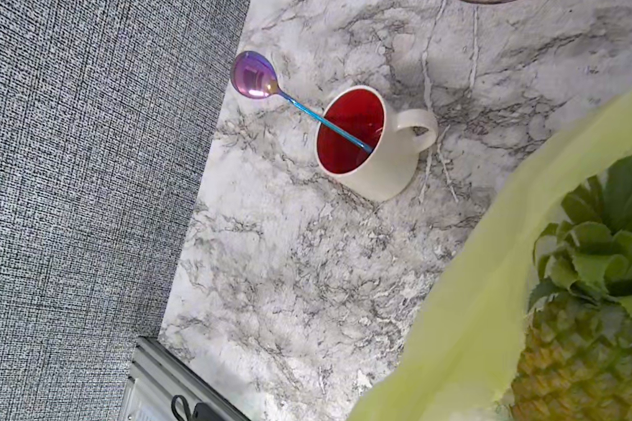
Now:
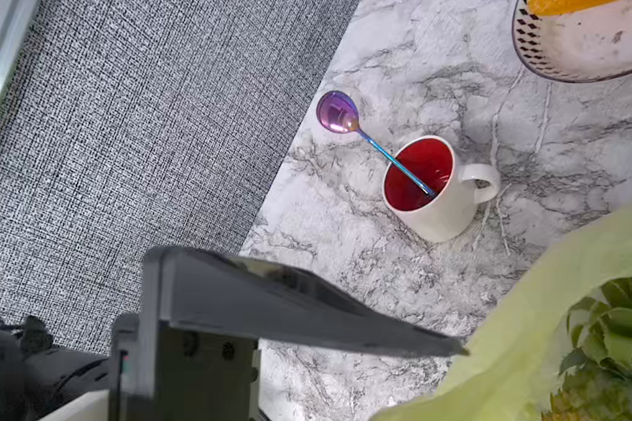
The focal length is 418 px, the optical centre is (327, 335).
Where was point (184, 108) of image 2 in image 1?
[92, 97]
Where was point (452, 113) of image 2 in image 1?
[379, 57]
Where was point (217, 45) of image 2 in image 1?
[115, 19]
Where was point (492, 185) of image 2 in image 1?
[430, 130]
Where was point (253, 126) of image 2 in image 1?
[174, 104]
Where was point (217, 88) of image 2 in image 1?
[124, 68]
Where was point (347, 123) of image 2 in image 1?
[266, 86]
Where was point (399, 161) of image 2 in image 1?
[328, 119]
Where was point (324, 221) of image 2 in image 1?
[265, 197]
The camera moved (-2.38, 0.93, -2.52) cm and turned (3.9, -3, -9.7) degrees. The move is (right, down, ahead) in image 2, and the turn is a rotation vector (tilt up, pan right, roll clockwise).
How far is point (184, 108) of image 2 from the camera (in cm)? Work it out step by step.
Match in image 1: (92, 97)
Lens distortion: small, but non-square pixels can throw off triangulation
Estimated depth ≈ 65.8 cm
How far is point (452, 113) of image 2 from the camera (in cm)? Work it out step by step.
Match in image 1: (379, 57)
Lens distortion: small, but non-square pixels can throw off triangulation
Estimated depth ≈ 54.2 cm
